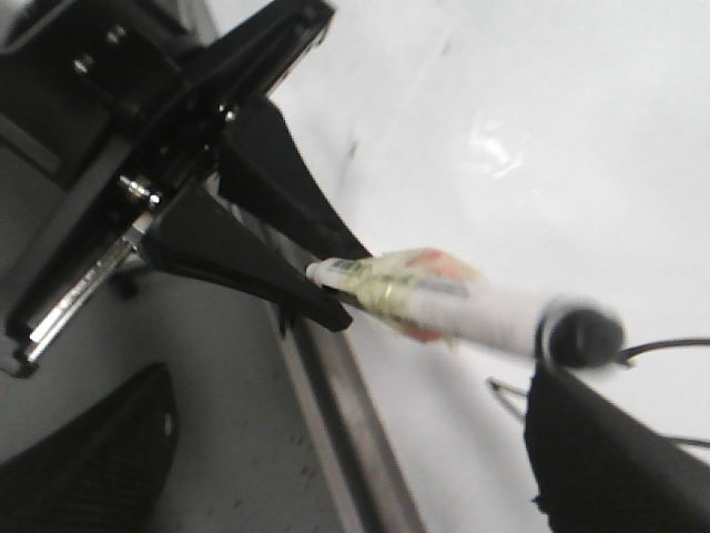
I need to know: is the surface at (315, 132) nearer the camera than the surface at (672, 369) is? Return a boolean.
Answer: False
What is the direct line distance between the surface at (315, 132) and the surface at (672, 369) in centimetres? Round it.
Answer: The distance is about 24 centimeters.
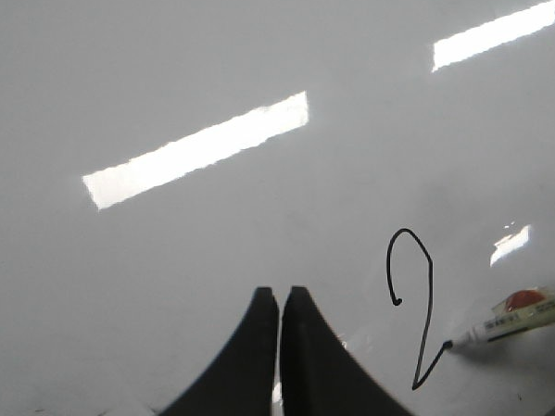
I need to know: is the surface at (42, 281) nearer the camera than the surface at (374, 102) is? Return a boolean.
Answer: True
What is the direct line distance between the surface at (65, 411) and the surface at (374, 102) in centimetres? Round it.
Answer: The distance is about 33 centimeters.
